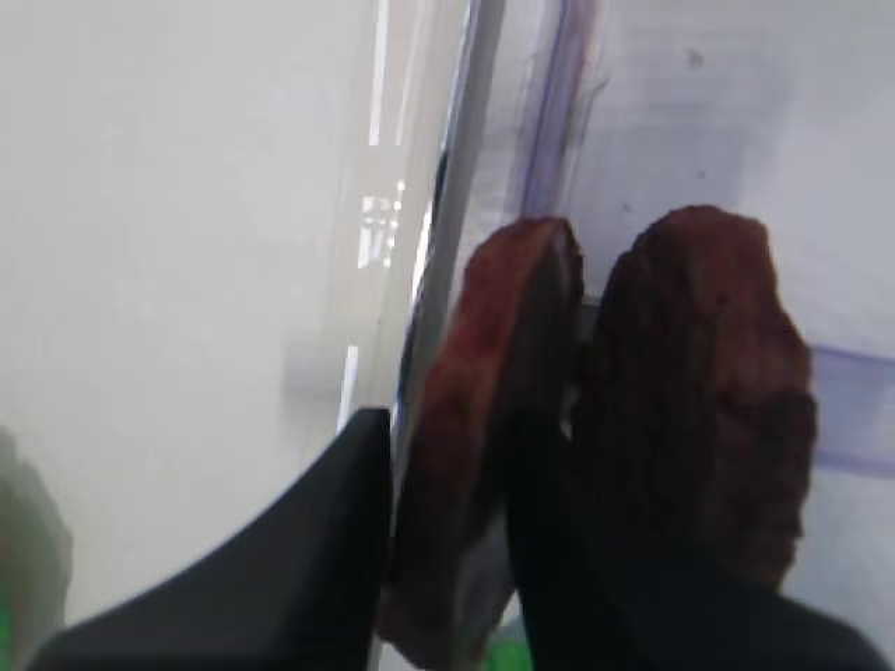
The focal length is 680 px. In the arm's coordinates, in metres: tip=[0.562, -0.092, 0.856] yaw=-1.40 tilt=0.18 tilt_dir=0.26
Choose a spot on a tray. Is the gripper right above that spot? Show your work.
Tray: pixel (381, 231)
Where the gripper would land: (449, 453)
Error right in the picture ≈ -0.020 m
Error up in the picture ≈ 0.034 m
Picture right, in the arm's axes = (cos(yaw), sin(yaw)) = (cos(-1.40), sin(-1.40)) = (0.170, -0.985)
Picture up, in the arm's axes = (-sin(yaw), cos(yaw)) = (0.985, 0.170)
Move = error right * picture right + error up * picture up = -0.020 * (0.170, -0.985) + 0.034 * (0.985, 0.170) = (0.030, 0.025) m
Target = tip + move = (0.562, -0.092) + (0.030, 0.025) = (0.592, -0.067) m
Length of the move = sqrt(0.030^2 + 0.025^2) = 0.039 m
Lined up (within 0.02 m)? 0.039 >= 0.02, so no
